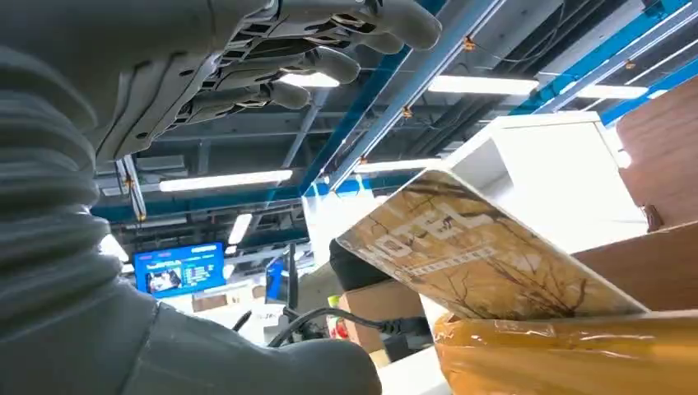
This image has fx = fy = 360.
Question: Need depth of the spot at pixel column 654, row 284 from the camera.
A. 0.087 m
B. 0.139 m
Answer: A.

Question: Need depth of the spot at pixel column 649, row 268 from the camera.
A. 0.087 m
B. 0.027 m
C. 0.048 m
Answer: A.

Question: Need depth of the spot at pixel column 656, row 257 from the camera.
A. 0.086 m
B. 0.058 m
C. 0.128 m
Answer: A.

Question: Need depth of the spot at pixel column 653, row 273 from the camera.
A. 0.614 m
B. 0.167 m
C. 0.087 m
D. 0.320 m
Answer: C.

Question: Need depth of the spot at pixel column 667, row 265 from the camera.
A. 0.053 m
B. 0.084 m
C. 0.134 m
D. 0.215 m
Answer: B.

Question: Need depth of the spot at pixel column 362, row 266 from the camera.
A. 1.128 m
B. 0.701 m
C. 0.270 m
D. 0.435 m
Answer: B.

